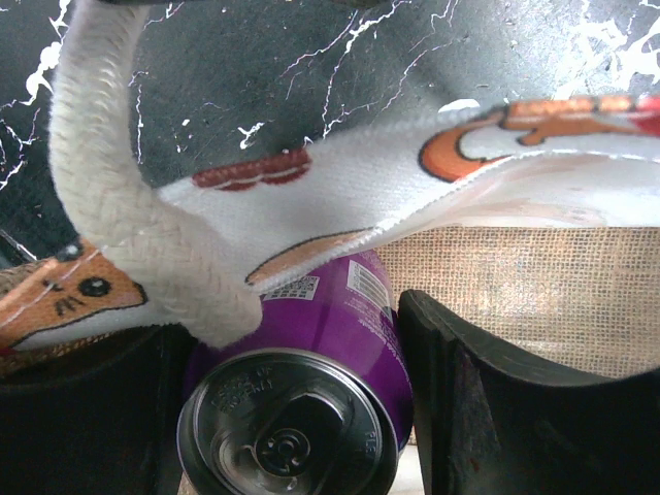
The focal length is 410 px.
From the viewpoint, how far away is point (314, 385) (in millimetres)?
87

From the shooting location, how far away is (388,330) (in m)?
0.10

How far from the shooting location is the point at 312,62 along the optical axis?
182mm

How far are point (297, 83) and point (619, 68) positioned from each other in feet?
0.46

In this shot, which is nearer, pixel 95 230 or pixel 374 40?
pixel 95 230

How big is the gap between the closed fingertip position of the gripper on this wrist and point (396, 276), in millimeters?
66

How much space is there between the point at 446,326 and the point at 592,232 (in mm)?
135

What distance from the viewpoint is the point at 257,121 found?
0.622 feet

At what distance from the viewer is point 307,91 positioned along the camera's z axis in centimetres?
18.5

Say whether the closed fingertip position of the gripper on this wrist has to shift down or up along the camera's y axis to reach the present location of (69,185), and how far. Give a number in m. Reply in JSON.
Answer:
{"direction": "up", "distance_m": 0.027}

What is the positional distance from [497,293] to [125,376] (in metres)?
0.17

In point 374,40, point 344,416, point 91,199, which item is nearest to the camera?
point 91,199

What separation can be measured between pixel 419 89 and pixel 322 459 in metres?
0.16

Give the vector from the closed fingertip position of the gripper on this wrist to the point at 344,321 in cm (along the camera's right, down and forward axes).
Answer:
(1.1, 0.0, -5.4)

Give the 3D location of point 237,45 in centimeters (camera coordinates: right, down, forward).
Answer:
(-4.2, -9.3, 18.2)

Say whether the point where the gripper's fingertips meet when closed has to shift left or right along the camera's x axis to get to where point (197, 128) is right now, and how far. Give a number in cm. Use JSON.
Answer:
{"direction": "left", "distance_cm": 5.5}

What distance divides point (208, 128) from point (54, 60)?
3.14 inches

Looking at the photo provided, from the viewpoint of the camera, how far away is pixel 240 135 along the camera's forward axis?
0.19 meters

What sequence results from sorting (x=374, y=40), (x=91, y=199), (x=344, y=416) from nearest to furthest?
(x=91, y=199) < (x=344, y=416) < (x=374, y=40)

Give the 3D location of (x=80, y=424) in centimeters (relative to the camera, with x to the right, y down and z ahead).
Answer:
(-2.7, 1.8, 4.3)

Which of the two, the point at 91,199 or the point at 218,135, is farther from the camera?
the point at 218,135

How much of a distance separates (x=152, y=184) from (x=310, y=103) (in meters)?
0.09

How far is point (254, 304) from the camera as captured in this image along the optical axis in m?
0.09

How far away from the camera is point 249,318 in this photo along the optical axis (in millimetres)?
85

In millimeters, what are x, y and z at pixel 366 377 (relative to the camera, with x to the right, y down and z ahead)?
(8, 27, 88)

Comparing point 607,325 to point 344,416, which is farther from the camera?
point 607,325

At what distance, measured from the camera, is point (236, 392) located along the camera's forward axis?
87 mm
